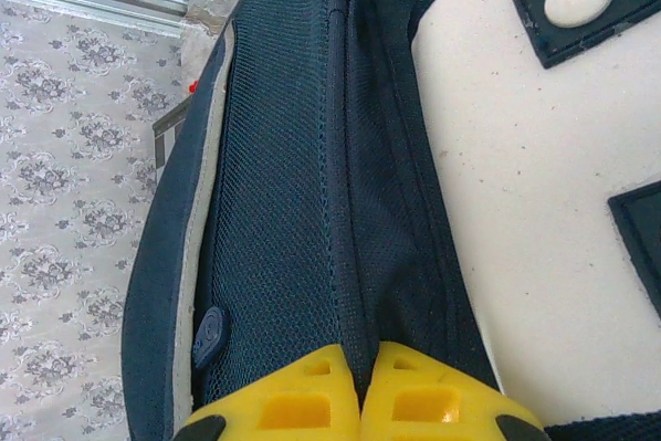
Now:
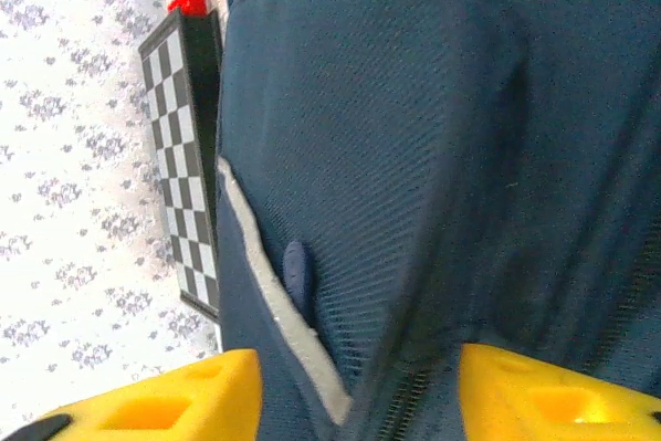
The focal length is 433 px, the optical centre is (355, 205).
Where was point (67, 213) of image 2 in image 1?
[52, 296]
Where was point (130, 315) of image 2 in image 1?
[107, 416]
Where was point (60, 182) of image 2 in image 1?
[49, 261]
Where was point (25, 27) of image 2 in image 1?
[40, 99]
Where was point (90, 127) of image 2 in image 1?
[90, 203]
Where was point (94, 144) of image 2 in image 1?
[92, 220]
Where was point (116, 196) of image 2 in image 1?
[109, 277]
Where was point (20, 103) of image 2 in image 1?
[20, 175]
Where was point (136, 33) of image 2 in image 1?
[151, 110]
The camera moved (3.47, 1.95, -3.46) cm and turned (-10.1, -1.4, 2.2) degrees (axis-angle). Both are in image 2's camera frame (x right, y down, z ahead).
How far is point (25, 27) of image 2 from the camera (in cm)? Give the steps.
Match in image 1: (40, 99)
Lens distortion: small
With the camera's turn undone = (40, 99) rotated by (10.1, 1.4, -2.2) degrees = (33, 29)
Parallax in x = 33 - 25 = 8 px, too small to triangulate
Depth ≈ 54.2 cm
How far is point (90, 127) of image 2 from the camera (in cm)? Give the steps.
Match in image 1: (90, 203)
Lens distortion: small
With the camera's turn undone = (90, 203) rotated by (10.1, 1.4, -2.2) degrees = (99, 136)
Parallax in x = 99 - 90 = 9 px, too small to triangulate
Depth ≈ 58.6 cm
